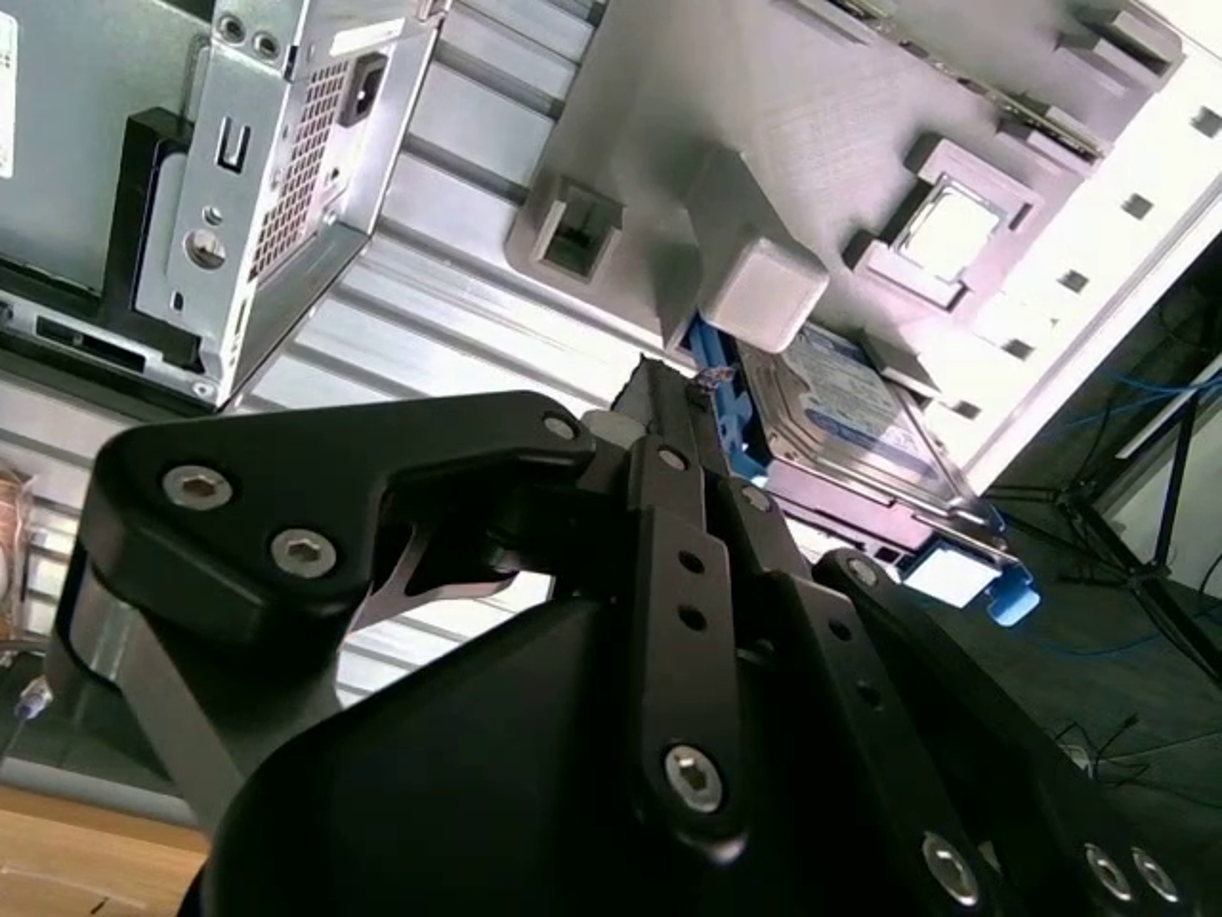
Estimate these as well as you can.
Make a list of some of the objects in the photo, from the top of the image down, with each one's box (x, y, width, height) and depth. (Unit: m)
silver metal computer case: [0, 0, 449, 411], 0.170 m
metal computer side panel: [137, 0, 302, 405], 0.152 m
metal computer side panel: [909, 2, 313, 489], 0.341 m

